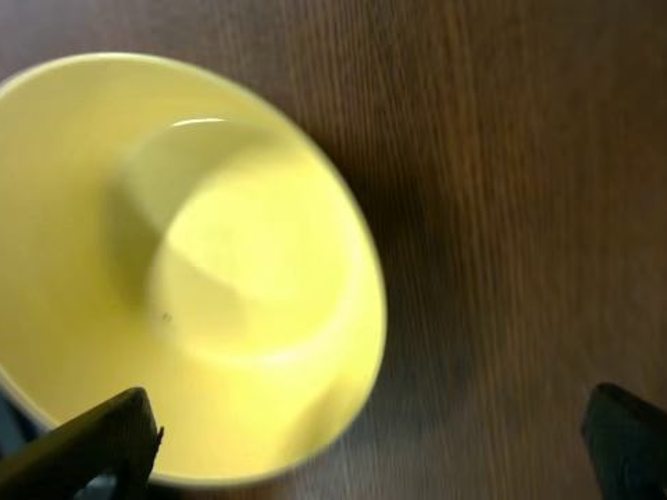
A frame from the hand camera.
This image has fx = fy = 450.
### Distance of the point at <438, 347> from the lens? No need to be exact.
The estimated depth of the point at <438, 347> from the camera is 16 cm.

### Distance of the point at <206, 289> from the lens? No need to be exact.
The estimated depth of the point at <206, 289> from the camera is 17 cm.

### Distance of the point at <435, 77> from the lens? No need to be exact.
The estimated depth of the point at <435, 77> from the camera is 13 cm.

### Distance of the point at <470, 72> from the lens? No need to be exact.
The estimated depth of the point at <470, 72> from the camera is 13 cm.

